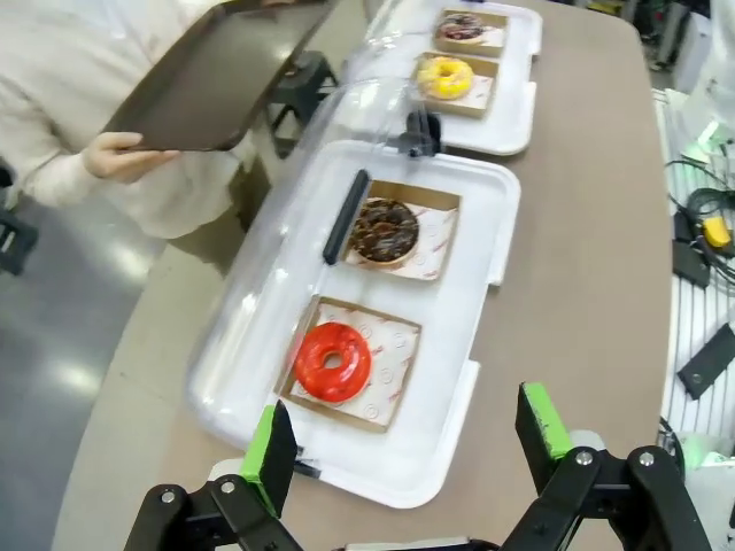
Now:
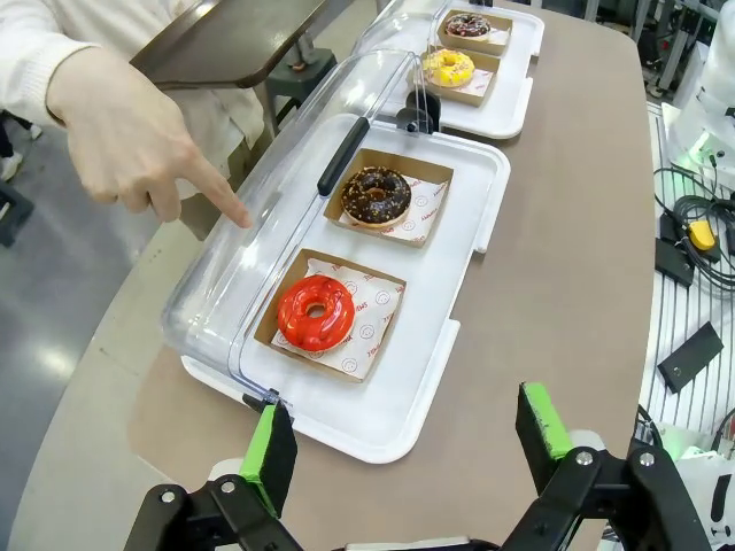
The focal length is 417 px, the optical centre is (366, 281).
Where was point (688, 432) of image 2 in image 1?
[708, 438]
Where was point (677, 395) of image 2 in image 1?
[696, 402]
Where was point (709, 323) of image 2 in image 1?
[727, 324]
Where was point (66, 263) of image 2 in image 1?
[76, 289]
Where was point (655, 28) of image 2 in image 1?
[647, 1]
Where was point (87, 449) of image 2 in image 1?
[116, 474]
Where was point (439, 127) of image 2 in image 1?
[441, 148]
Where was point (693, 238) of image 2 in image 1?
[707, 236]
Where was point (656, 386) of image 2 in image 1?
[676, 395]
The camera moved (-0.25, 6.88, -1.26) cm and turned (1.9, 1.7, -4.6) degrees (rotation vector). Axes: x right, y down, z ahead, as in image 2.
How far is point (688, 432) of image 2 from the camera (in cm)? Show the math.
Match in image 1: (708, 438)
Lens distortion: too large to triangulate
Depth by eye ≈ 48.8 cm
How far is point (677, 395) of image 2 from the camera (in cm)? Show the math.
Match in image 1: (696, 402)
Lens distortion: too large to triangulate
Depth by eye ≈ 52.7 cm
